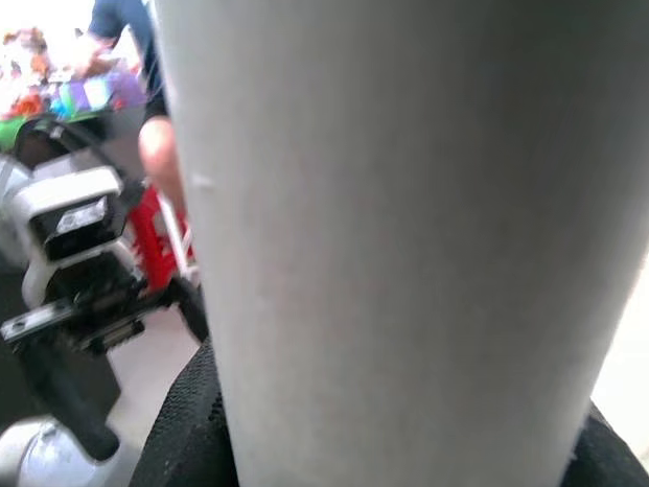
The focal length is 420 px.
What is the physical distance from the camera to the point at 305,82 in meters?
0.042

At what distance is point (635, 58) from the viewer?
0.040 meters

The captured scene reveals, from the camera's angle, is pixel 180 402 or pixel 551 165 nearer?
pixel 551 165

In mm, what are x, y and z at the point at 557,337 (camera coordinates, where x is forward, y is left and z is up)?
(52, -29, -11)

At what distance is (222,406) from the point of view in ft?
0.216

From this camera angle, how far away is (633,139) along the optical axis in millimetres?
43

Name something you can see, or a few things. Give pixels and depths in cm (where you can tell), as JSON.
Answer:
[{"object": "person", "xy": [148, 54]}, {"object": "grey-white leg", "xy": [406, 246], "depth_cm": 4.6}]

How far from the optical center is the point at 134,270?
0.838 feet

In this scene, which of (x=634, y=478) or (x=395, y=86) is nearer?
(x=395, y=86)

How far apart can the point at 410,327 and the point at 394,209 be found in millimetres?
14

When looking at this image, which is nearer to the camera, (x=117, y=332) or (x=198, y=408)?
(x=198, y=408)

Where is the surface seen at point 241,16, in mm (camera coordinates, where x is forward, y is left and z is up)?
(41, 8, 22)

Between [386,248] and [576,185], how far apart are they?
0.81 inches

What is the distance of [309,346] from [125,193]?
0.192 meters

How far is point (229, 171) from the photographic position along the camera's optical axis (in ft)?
0.161

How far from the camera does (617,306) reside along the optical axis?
2.12 inches

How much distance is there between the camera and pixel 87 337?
237mm
